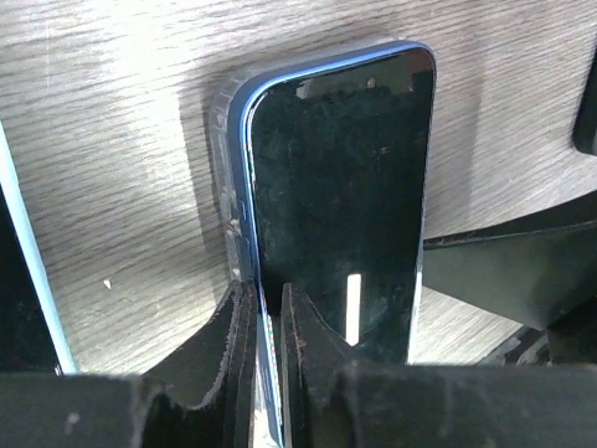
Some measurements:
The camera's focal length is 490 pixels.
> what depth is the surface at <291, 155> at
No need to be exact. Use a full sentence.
The camera is separated from the surface at <291, 155> by 13 centimeters.
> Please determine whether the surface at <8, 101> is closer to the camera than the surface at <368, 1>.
Yep.
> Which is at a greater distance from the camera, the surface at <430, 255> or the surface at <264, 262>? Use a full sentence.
Of the two, the surface at <430, 255> and the surface at <264, 262>, the farther is the surface at <430, 255>.
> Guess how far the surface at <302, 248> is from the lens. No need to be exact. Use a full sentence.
The camera depth at the surface at <302, 248> is 14 centimeters.
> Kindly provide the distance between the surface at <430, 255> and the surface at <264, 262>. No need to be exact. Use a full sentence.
distance from the surface at <430, 255> to the surface at <264, 262> is roughly 9 centimeters
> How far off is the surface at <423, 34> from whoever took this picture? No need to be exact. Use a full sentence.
Relative to the camera, the surface at <423, 34> sits at a depth of 17 centimeters.
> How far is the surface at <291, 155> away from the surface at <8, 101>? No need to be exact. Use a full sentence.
From the surface at <291, 155> to the surface at <8, 101> it is 7 centimeters.
